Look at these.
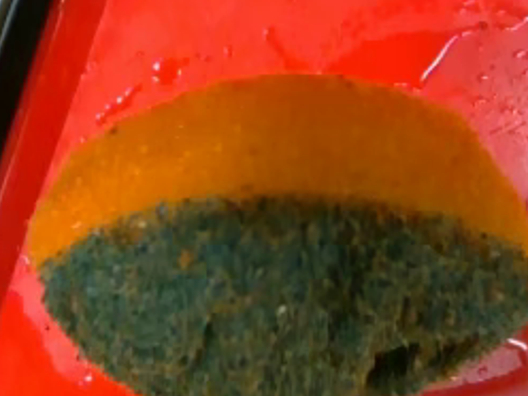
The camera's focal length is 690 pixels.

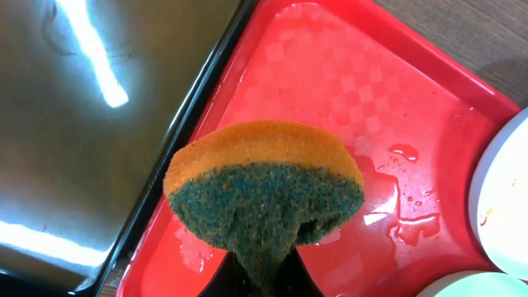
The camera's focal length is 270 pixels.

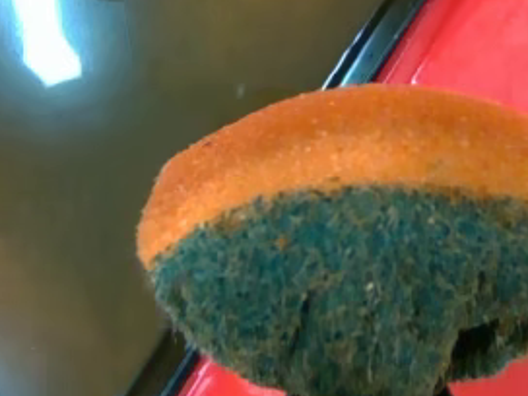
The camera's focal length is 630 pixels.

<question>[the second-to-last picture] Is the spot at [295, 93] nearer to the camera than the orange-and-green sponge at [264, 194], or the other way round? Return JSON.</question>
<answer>{"estimate": "orange-and-green sponge at [264, 194]"}</answer>
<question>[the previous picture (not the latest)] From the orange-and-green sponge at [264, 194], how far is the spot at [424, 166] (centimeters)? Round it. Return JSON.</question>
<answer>{"estimate_cm": 22}</answer>
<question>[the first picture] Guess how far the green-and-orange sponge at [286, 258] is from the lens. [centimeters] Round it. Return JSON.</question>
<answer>{"estimate_cm": 7}</answer>
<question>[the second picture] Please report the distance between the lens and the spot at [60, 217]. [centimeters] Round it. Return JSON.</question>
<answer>{"estimate_cm": 18}</answer>
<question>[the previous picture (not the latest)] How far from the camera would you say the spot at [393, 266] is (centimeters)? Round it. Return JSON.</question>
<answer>{"estimate_cm": 24}</answer>
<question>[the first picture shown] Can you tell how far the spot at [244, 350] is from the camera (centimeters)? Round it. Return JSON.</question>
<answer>{"estimate_cm": 7}</answer>
